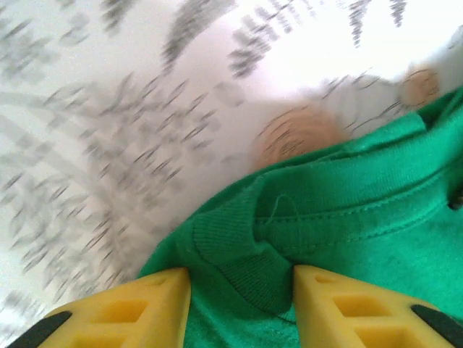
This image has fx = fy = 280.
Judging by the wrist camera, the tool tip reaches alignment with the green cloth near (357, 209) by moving up.
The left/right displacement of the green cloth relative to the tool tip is 40 mm right.
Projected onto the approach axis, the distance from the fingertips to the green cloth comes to 10 mm.
